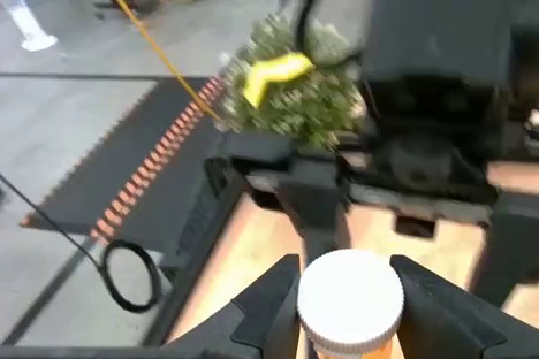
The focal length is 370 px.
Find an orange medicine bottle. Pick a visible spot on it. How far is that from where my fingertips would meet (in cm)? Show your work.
Where the fingertips would meet: at (344, 276), depth ≈ 11.0 cm
Orange medicine bottle: at (349, 334), depth ≈ 8.2 cm
Ahead = object depth - fingertip depth = 8.2 - 11.0 = -2.8 cm
Right of the fingertips ≈ -0.1 cm
Down from the fingertips ≈ 0.8 cm
Straight-line distance = √(ahead² + right² + down²) = √((-2.8)² + (-0.1)² + 0.8²) = 2.9 cm
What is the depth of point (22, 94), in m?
2.790
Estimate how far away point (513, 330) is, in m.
0.063
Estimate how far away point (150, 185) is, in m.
1.866
